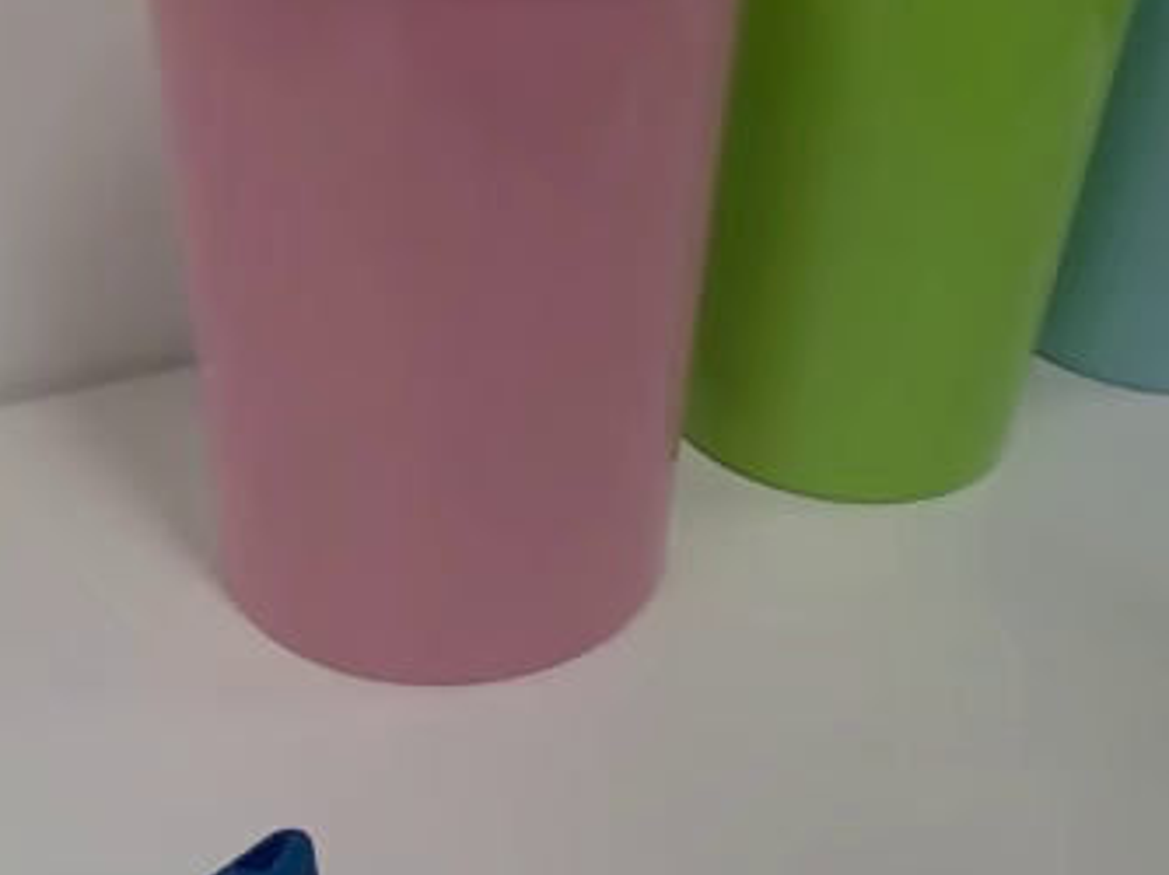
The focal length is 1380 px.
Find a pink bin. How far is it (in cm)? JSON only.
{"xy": [446, 169], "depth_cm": 31.3}
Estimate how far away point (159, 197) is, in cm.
48.0
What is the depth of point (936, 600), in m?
0.479
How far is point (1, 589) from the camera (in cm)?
40.0
